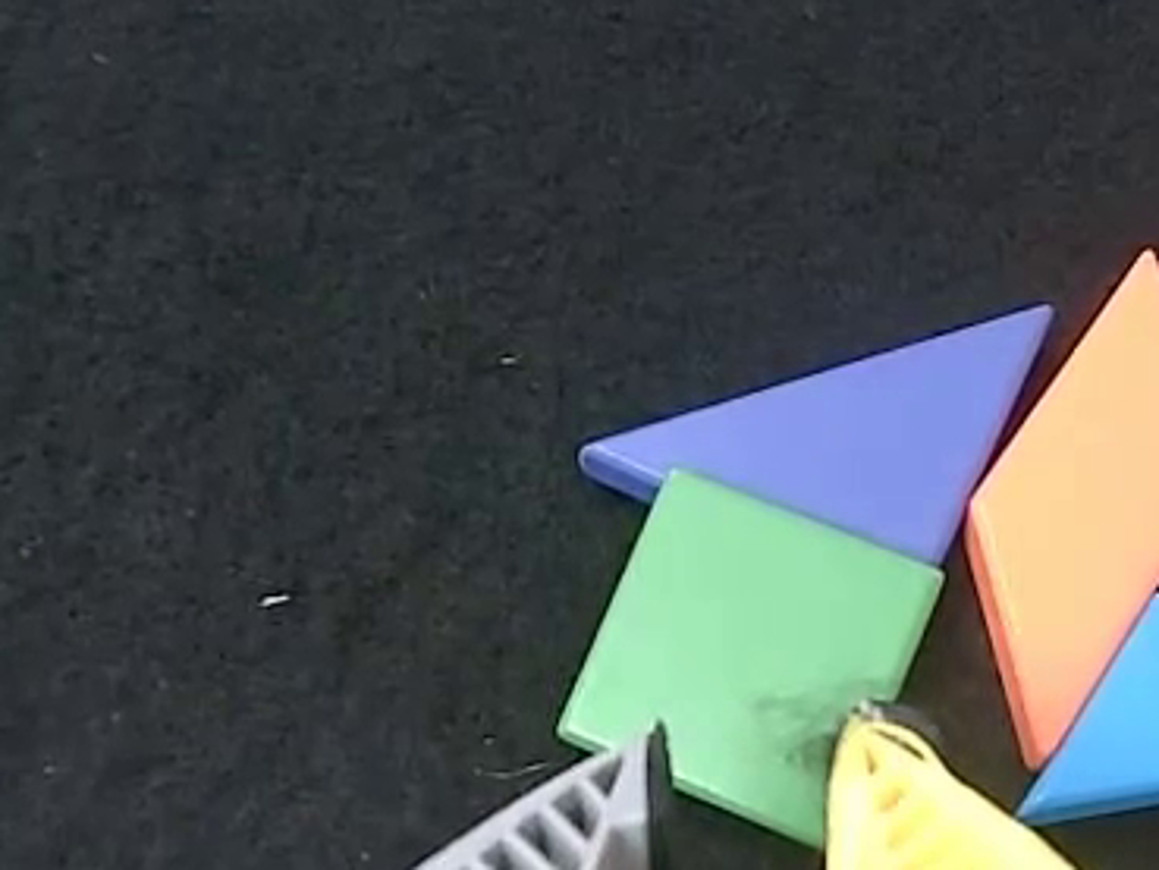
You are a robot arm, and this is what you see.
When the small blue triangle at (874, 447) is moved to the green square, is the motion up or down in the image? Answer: down
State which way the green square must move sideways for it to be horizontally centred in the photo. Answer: left
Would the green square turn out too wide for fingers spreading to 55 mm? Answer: No.
